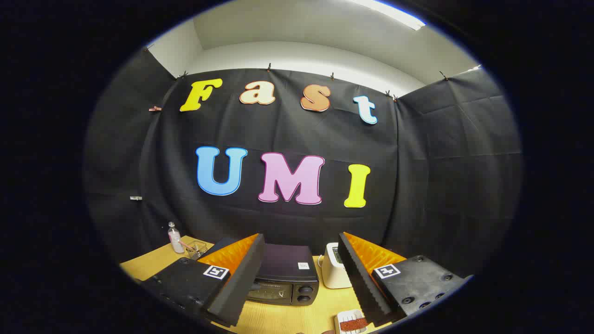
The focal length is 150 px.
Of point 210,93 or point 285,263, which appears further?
point 210,93

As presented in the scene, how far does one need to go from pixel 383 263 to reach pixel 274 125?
0.912 metres

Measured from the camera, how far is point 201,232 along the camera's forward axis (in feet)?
2.399

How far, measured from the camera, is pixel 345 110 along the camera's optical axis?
95.9 centimetres

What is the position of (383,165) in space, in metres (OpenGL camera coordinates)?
(0.576, 0.065, -0.970)

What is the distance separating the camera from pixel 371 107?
1.003m

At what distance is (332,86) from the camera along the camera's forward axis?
96.6 centimetres

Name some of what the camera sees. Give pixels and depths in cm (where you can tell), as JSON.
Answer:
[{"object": "black toaster oven", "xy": [287, 276], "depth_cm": 30.8}, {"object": "small white plate", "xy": [341, 317]}, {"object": "white appliance", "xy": [334, 271], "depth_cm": 40.1}, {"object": "wooden table", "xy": [287, 317]}, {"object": "wire basket", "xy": [197, 249]}, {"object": "small bottle", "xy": [175, 237]}]

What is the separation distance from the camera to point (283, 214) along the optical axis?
2.728 feet

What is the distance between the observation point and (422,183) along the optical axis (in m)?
0.793

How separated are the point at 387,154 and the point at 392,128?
27.5 cm

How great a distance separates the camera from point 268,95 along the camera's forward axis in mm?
871

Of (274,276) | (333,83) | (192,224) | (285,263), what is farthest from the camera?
(333,83)

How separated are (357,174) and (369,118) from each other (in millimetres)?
511

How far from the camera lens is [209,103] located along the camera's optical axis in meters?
0.794

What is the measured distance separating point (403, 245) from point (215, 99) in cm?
177.6

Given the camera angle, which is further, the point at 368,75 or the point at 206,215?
the point at 368,75

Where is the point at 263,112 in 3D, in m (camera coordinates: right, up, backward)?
(-0.238, 0.440, -0.857)
